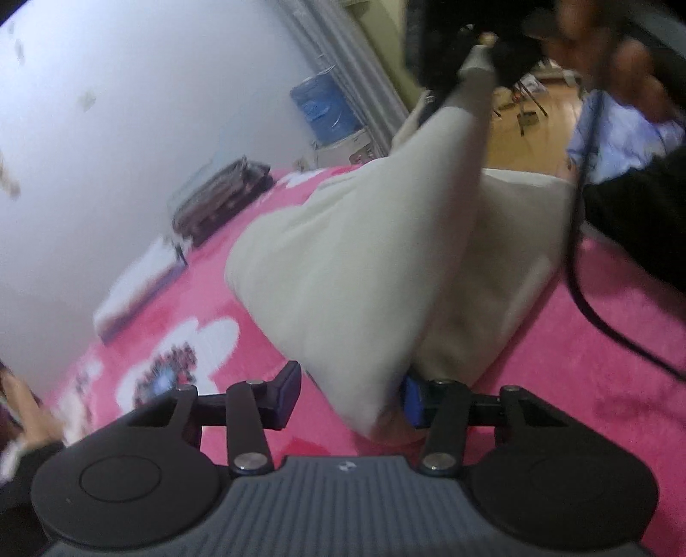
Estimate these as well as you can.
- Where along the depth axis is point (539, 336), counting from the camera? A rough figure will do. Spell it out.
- Seventeen centimetres.
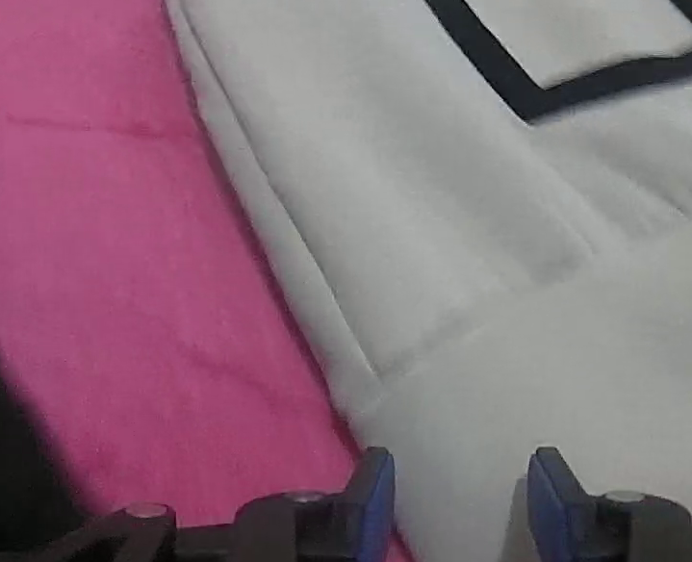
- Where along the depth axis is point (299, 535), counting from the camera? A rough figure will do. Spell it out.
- Ten centimetres.
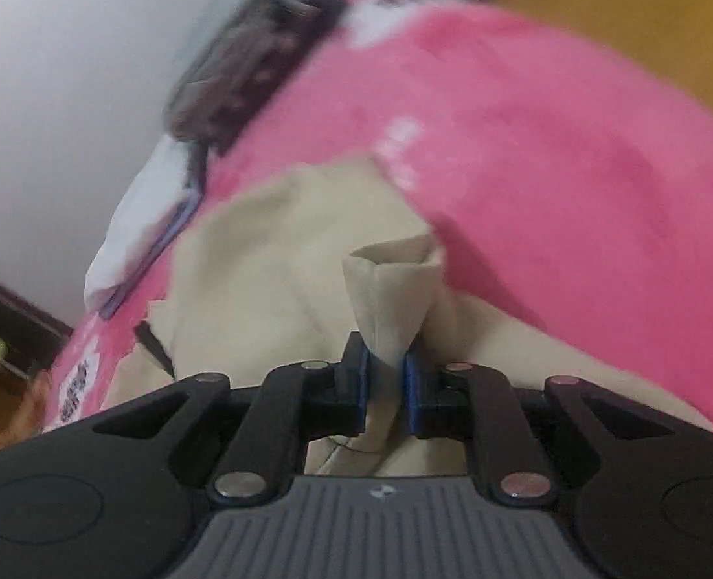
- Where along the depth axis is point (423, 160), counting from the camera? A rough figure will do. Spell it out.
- Twenty-five centimetres.
